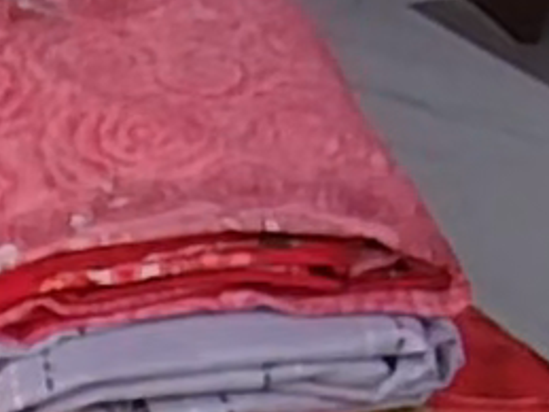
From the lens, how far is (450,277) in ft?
2.781

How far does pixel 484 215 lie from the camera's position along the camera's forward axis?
2316 mm

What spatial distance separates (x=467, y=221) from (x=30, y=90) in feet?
4.657

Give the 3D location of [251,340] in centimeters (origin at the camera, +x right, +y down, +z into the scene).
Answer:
(-1.3, 7.5, 79.3)

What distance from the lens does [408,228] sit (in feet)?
2.756

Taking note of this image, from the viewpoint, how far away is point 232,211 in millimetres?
824

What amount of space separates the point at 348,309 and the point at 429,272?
0.053 metres

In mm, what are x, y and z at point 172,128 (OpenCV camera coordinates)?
(-65, -49, 900)

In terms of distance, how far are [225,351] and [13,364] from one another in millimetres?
121

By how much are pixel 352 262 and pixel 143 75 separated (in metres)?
0.219

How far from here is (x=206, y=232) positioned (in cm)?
80.2

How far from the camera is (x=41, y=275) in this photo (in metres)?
0.784

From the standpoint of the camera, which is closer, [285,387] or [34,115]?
[285,387]

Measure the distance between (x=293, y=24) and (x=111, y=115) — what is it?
197 millimetres

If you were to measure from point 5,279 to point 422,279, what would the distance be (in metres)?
0.245

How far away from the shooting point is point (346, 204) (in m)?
0.847

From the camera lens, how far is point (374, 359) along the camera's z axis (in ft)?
2.743

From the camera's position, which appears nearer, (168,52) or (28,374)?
(28,374)

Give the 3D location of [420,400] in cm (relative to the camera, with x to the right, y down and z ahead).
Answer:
(8.8, 11.7, 87.3)

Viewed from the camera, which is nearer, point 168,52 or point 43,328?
point 43,328

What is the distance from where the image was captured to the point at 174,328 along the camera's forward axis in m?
0.783
